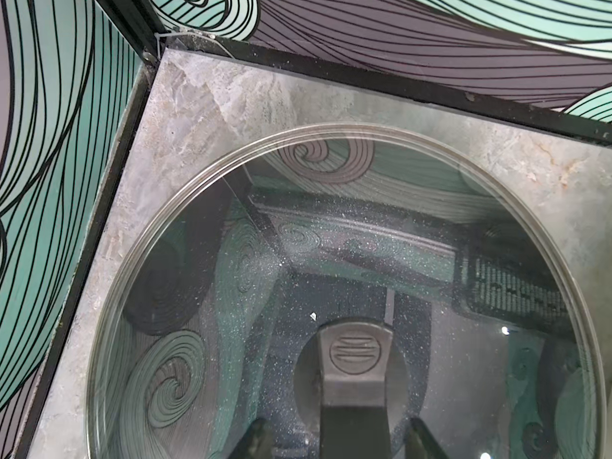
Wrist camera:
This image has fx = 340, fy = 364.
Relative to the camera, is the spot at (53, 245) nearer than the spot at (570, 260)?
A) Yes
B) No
B
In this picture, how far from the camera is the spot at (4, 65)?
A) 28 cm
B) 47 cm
A
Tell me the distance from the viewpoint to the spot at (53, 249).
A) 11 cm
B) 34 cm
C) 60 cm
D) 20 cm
B
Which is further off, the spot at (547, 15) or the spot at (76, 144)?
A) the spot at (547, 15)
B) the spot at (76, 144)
B
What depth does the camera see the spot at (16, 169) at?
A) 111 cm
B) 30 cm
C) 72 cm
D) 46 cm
B
